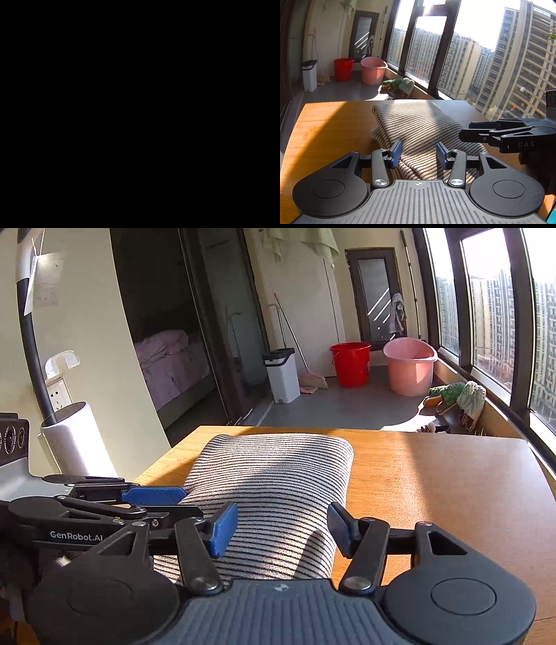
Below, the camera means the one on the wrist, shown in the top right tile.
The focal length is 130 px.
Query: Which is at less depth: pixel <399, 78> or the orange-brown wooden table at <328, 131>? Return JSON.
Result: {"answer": "orange-brown wooden table at <328, 131>"}
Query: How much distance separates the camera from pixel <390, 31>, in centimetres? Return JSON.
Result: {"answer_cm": 193.1}
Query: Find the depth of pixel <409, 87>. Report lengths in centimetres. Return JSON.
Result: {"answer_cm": 150.8}
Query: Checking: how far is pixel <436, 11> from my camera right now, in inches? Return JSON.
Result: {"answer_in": 43.9}
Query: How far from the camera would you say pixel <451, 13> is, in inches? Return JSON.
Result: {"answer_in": 38.6}
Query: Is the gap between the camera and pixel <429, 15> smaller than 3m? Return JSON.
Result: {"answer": true}
